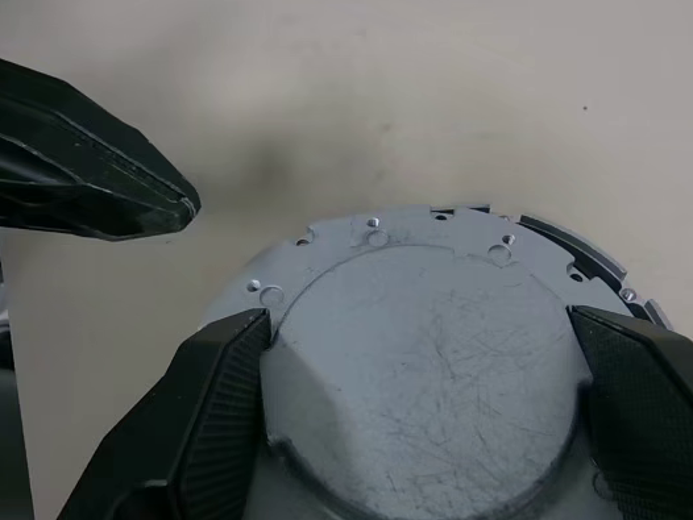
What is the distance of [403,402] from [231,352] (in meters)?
0.03

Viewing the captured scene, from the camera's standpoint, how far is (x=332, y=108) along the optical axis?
212 mm

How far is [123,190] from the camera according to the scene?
0.10 metres

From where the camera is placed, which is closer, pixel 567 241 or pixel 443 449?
pixel 443 449

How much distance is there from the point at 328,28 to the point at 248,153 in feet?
0.25

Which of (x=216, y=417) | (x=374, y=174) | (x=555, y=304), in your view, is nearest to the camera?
(x=216, y=417)

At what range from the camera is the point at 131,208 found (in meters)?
0.10

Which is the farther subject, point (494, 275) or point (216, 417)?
point (494, 275)

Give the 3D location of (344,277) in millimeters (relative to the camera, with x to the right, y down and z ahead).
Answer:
(0, 3, 101)

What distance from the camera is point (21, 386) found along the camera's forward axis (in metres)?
0.18

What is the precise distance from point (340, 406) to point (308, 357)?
0.01 meters

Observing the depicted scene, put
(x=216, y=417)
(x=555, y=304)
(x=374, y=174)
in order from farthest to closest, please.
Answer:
(x=374, y=174) → (x=555, y=304) → (x=216, y=417)

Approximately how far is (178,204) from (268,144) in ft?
0.35

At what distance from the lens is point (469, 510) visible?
75mm

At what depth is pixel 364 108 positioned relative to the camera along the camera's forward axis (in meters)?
0.21

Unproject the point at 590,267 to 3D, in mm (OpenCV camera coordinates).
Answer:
(53, 2, 111)

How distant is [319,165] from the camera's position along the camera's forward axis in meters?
0.20

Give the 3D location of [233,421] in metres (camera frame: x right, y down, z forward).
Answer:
(-0.017, 0.024, 0.077)

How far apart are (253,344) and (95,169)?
0.150 feet

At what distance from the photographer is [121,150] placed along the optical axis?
103mm

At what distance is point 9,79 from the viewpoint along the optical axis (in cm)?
10.5

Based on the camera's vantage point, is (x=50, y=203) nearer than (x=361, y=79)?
Yes

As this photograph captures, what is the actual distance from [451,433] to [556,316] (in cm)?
3.0
